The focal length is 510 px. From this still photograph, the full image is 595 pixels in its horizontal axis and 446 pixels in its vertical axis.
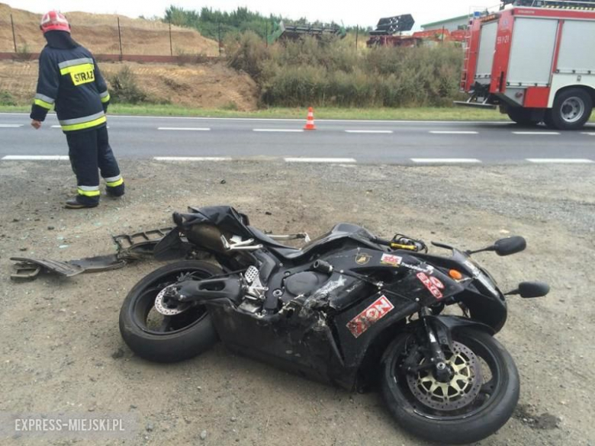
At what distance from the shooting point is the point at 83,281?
4.16m

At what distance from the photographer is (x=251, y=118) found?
54.0 feet

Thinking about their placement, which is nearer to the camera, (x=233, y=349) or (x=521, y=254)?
(x=233, y=349)

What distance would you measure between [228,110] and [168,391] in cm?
1904

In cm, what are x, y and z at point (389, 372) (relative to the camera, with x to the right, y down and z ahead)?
(49, 80, 274)

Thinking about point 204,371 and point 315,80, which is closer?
point 204,371

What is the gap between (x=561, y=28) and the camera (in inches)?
566

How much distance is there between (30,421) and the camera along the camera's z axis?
8.87ft

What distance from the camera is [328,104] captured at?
22.5m

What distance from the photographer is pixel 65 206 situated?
6.01m

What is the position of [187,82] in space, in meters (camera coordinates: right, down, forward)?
(-5.09, -6.48, 23.70)

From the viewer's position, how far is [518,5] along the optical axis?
14.7m

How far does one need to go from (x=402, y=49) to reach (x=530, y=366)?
24.8 m

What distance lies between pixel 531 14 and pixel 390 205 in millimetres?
10919

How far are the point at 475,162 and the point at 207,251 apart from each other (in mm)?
7282

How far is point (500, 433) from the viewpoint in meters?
2.68

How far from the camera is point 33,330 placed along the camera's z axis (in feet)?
11.5

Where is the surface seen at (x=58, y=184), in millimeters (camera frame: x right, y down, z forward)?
(-3242, -527, 6961)

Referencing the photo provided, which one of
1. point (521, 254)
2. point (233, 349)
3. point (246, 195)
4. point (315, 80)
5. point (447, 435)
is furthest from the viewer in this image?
point (315, 80)

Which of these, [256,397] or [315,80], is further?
[315,80]

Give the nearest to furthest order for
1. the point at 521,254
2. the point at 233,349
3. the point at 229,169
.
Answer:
the point at 233,349 → the point at 521,254 → the point at 229,169

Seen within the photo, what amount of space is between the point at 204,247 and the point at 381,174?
513 cm

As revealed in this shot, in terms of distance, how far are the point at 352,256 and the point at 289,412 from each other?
93cm
